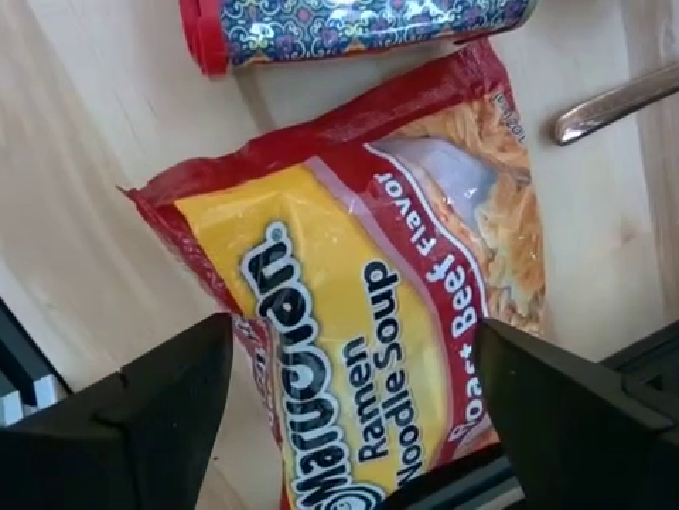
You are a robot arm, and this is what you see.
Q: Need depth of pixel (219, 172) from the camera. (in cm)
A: 11.0 centimeters
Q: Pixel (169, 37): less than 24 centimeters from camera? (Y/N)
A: Y
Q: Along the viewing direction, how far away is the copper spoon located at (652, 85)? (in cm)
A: 17.6 centimeters
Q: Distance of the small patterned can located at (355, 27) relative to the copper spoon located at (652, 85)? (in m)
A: 0.134 meters
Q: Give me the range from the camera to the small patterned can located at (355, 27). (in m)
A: 0.104 meters
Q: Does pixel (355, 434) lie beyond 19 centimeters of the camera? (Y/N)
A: N
